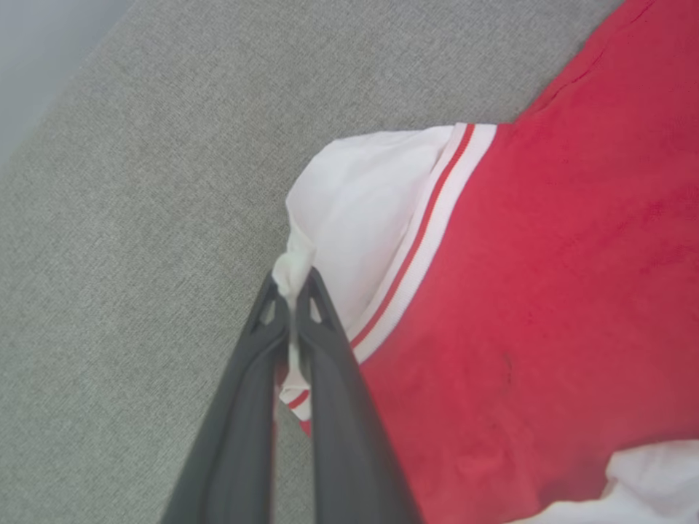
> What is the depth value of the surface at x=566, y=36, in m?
0.190m or so.
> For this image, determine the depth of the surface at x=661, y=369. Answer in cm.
Approximately 17.8cm.
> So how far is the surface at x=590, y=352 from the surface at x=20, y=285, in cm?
Estimated: 30.2cm.
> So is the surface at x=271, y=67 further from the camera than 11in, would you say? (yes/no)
no
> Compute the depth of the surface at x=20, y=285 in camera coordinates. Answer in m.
About 0.183m from the camera.
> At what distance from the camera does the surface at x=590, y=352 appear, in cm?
Around 17.9cm.
